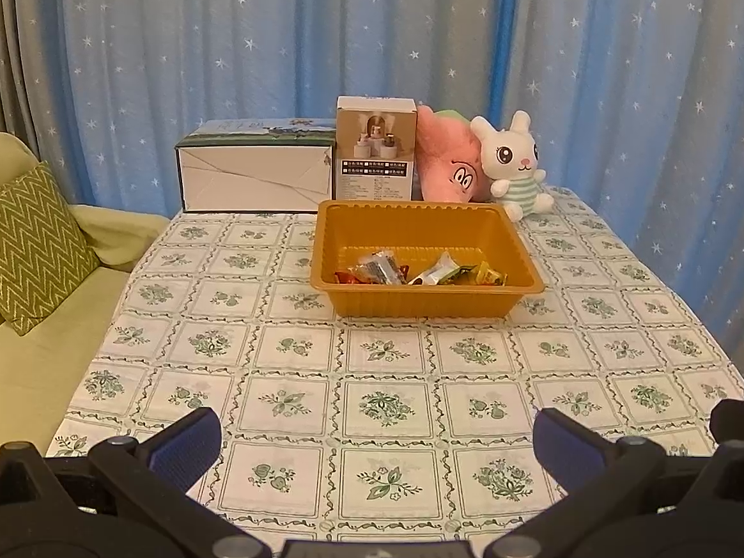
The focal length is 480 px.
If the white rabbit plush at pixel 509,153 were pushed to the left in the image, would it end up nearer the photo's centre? yes
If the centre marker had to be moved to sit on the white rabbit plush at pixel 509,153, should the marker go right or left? right
